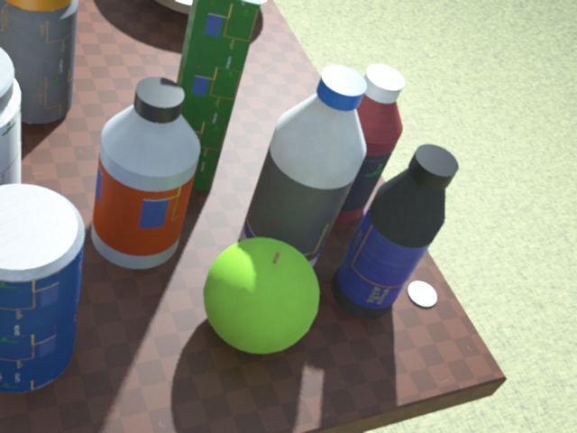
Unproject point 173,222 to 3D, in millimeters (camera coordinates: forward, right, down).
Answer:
(501, -81, 4)

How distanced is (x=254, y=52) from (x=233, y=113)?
0.350ft

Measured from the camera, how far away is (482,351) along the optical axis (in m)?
0.56

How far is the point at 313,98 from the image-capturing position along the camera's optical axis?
1.547ft

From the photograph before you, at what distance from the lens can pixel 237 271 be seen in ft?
1.51

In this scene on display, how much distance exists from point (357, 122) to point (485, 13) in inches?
95.12

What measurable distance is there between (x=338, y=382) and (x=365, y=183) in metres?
0.16

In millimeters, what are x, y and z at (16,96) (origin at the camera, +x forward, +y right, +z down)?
(443, -168, -75)

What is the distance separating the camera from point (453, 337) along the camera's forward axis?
55.8cm

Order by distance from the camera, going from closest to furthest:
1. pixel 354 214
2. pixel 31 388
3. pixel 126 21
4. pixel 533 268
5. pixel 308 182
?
pixel 31 388
pixel 308 182
pixel 354 214
pixel 126 21
pixel 533 268

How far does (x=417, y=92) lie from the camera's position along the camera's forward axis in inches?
86.64

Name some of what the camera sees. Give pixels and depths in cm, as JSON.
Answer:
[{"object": "bottle", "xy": [310, 166], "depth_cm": 47.1}]

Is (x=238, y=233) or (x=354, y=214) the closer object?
(x=238, y=233)

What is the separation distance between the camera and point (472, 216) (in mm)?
1876

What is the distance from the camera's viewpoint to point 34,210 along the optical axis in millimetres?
379

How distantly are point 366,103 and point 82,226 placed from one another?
9.70 inches

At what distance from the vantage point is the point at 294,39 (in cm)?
78.3

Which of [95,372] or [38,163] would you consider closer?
[95,372]
